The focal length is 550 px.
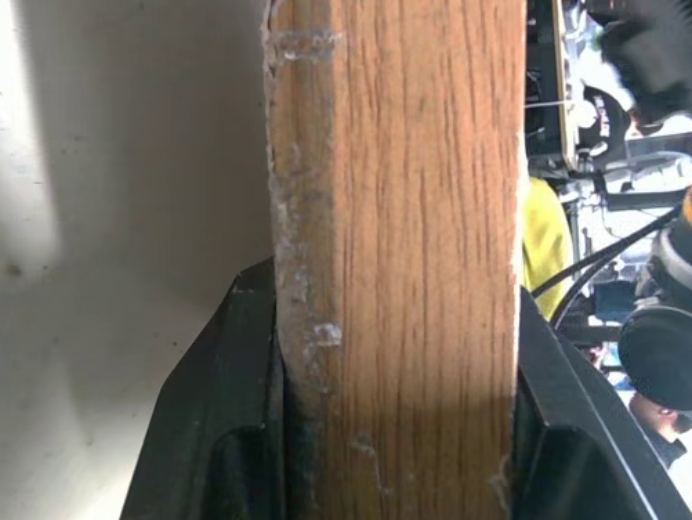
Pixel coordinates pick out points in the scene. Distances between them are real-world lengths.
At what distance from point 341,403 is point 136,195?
6.9 centimetres

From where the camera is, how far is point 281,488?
62mm

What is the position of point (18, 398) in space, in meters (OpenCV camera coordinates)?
(-0.053, 0.022, 0.085)

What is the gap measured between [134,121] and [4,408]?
0.06m

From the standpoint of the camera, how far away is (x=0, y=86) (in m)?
0.09

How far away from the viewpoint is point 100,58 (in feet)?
0.34

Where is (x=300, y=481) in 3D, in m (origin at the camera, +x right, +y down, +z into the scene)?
(-0.005, 0.026, 0.064)

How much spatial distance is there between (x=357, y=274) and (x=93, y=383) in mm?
64

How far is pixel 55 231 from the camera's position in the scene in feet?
0.30

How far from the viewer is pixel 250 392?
0.06 metres

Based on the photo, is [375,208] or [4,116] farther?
[4,116]

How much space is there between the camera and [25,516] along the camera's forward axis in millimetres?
86

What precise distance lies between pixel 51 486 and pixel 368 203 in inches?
2.98

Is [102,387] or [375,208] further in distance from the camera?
[102,387]

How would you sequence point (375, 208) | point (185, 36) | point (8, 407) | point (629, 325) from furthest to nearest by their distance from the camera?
point (629, 325) > point (185, 36) > point (8, 407) > point (375, 208)

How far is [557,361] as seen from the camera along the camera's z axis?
0.07 meters

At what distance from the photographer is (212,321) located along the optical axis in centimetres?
7.4

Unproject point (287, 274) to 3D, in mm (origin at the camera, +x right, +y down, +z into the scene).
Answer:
(-6, 2, 60)

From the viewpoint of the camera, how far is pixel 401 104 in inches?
2.24

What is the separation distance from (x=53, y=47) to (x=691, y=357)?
314 mm

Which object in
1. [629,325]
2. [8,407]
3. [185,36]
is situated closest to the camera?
[8,407]

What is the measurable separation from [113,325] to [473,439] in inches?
2.76

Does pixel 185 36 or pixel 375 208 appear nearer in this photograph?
pixel 375 208
